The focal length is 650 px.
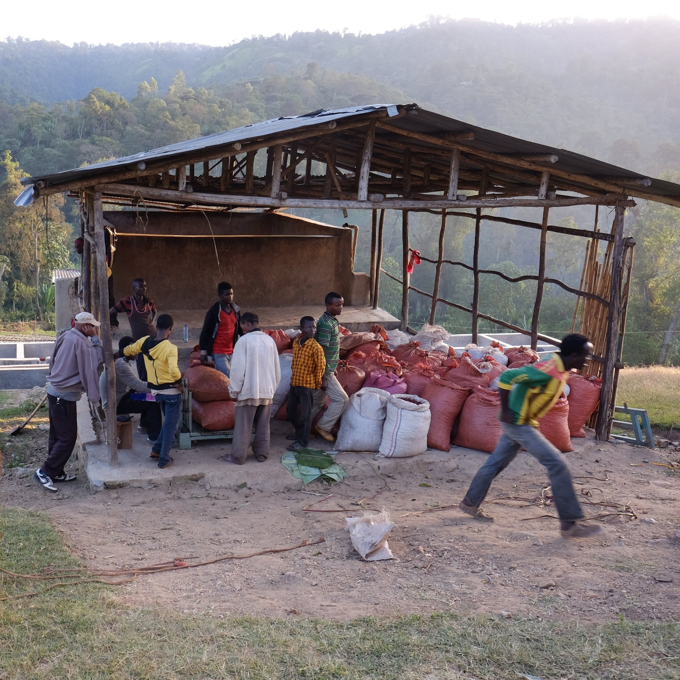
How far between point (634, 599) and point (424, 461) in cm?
275

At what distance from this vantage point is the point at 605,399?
7254 mm

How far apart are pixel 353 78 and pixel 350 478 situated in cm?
8057

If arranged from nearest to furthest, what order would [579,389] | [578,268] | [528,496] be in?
1. [528,496]
2. [579,389]
3. [578,268]

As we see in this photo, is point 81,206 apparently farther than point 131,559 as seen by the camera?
Yes

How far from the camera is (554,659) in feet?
10.1

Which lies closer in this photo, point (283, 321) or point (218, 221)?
point (283, 321)

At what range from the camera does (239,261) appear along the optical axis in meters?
10.4

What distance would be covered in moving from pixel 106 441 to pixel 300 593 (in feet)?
10.8

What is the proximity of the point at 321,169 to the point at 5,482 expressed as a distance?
110 feet

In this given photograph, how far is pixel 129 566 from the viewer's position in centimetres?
406

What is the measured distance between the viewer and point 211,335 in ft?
21.4

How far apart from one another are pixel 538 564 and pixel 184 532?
244cm

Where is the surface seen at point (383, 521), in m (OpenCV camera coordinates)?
(0.29, 1.23, 4.43)

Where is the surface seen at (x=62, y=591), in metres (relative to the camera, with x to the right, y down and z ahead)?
(-1.53, 1.39, 3.61)

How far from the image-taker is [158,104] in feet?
182

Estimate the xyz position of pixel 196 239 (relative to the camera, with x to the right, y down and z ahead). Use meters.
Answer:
(-2.19, -1.54, 10.00)

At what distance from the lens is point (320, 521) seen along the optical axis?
4957 mm

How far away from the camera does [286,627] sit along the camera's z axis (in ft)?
10.8

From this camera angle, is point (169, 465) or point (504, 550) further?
point (169, 465)

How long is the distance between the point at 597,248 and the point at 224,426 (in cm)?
466

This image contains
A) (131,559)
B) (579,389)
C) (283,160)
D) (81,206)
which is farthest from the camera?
(283,160)

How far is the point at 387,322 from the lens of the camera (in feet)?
33.0
